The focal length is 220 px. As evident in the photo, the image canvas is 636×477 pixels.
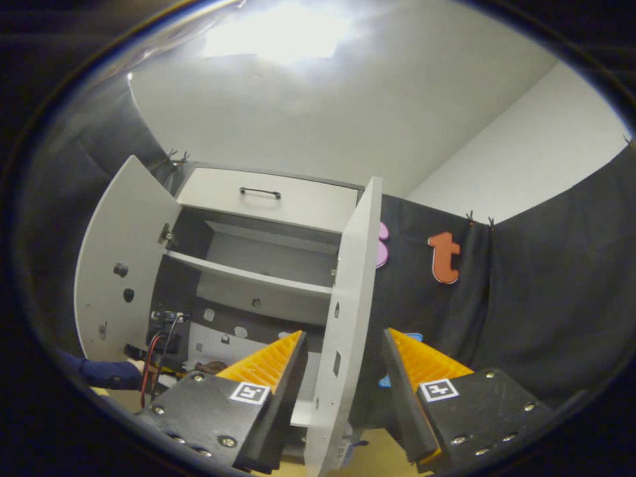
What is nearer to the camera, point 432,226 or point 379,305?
point 379,305

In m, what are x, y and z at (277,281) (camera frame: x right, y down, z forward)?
(-0.096, 0.111, 0.479)

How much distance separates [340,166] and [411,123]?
3.660ft

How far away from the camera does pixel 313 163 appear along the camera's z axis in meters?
2.64

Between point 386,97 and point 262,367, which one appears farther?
point 386,97

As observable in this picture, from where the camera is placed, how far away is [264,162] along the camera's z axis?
266.4 centimetres

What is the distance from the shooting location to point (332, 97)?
5.353 ft

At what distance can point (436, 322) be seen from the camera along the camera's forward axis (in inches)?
27.81

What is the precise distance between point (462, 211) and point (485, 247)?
705 mm

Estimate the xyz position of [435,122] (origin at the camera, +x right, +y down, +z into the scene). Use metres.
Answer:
(1.162, -1.388, 1.640)

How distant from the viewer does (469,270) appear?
0.78 m

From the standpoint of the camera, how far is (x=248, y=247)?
30.86 inches

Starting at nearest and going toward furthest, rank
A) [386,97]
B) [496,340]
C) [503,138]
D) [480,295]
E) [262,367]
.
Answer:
[262,367]
[496,340]
[480,295]
[503,138]
[386,97]

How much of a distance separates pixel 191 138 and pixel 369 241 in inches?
121.53

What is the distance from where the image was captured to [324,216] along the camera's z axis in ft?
1.74

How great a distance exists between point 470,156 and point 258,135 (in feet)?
7.69

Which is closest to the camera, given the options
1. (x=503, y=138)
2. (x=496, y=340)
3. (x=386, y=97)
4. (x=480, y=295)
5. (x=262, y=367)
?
(x=262, y=367)

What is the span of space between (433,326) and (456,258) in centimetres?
36.9

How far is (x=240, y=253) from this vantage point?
77.2 centimetres

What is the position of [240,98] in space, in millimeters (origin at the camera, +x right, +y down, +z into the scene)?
(-843, -1608, 1621)

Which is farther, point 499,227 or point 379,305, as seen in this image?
point 499,227

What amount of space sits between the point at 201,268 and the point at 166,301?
174 millimetres

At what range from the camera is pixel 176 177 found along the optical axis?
0.96 m
